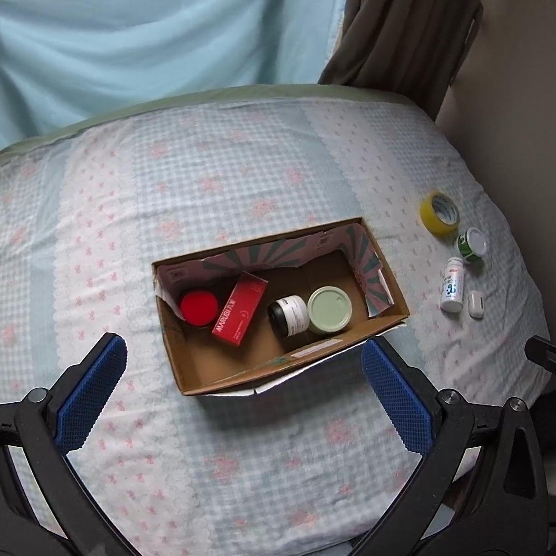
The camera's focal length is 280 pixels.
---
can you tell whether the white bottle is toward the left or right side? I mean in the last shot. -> right
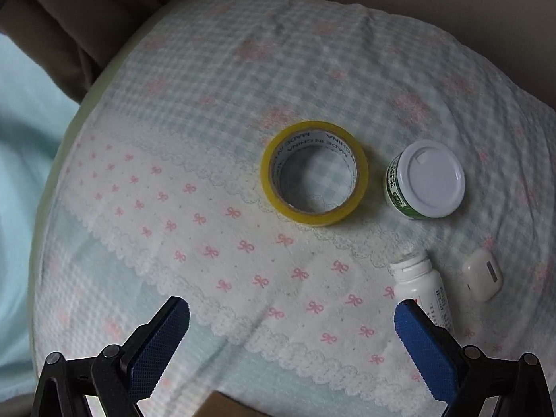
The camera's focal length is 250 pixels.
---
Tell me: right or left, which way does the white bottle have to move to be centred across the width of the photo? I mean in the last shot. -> left
